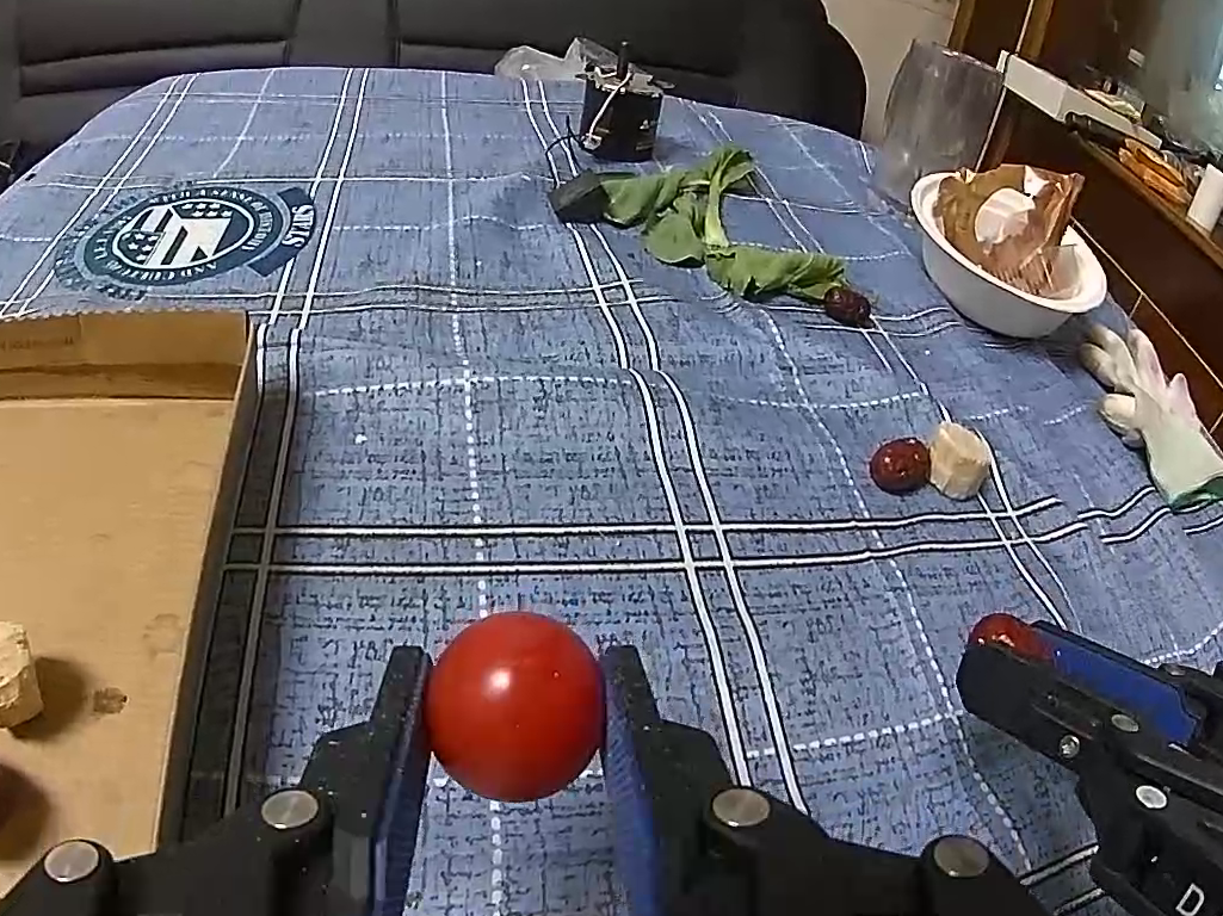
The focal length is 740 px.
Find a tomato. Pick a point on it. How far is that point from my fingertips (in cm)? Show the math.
Where the fingertips would meet: pixel (514, 667), depth ≈ 13.1 cm
Tomato: pixel (516, 720), depth ≈ 10.2 cm
Forward = object depth - fingertip depth = 10.2 - 13.1 = -2.9 cm
Right of the fingertips ≈ 0.0 cm
Down from the fingertips ≈ 0.1 cm
Straight-line distance = √(forward² + right² + down²) = √((-2.9)² + 0.0² + 0.1²) = 2.9 cm
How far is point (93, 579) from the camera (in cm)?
20.7
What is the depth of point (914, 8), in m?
1.19
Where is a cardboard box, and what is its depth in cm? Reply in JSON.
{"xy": [234, 437], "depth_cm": 22.0}
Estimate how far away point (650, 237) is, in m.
0.40
